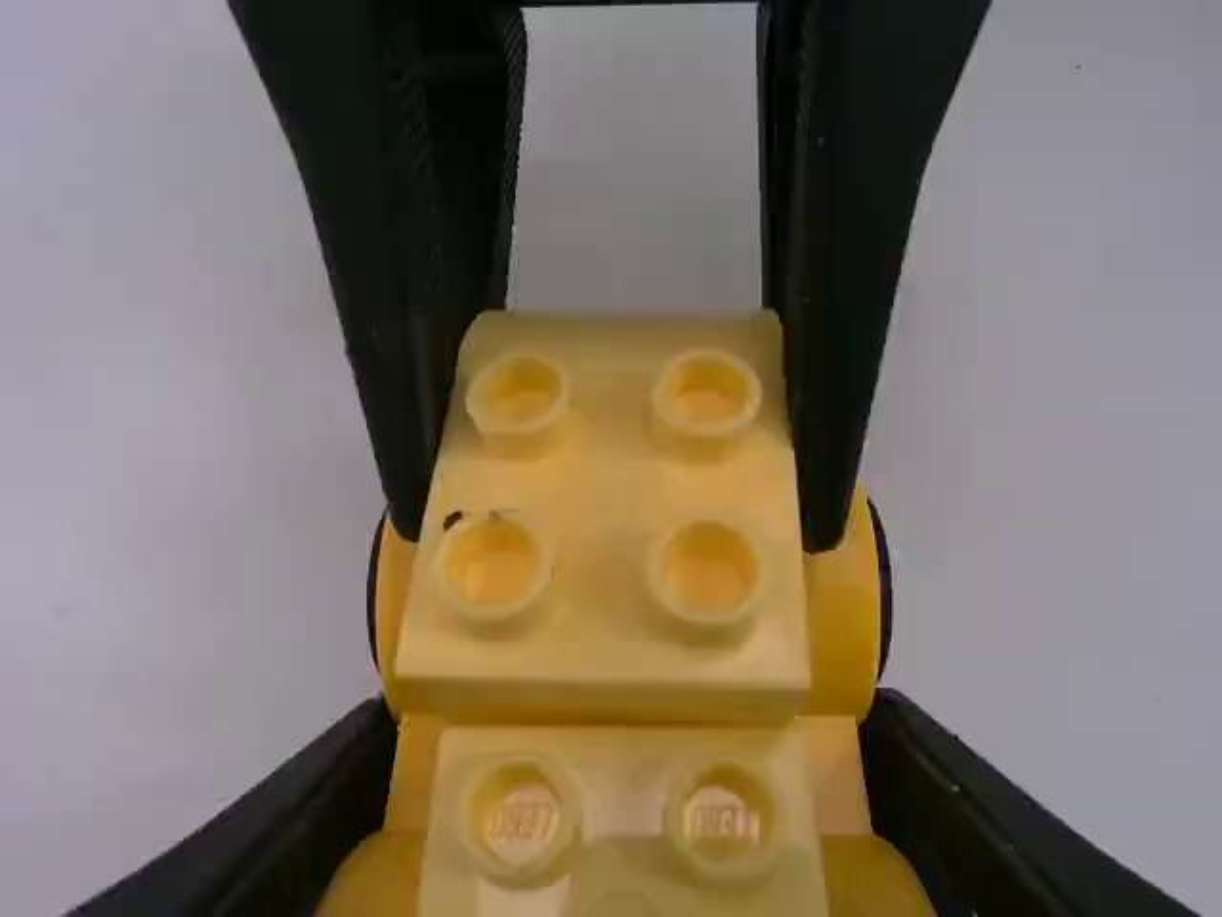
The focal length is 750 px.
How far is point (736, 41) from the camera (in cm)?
19.8
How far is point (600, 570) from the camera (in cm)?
6.1
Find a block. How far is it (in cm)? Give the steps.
Position in the image: (608, 574)
Endpoints: (423, 516), (796, 519)
Span in pixels = √((796 − 423)² + (519 − 516)²) = 373 px
True span ≈ 3.2 cm
Distance = focal length × true span ÷ span in pixels = 750 × 3.2 ÷ 373 = 6.4 cm
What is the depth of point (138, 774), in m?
0.101
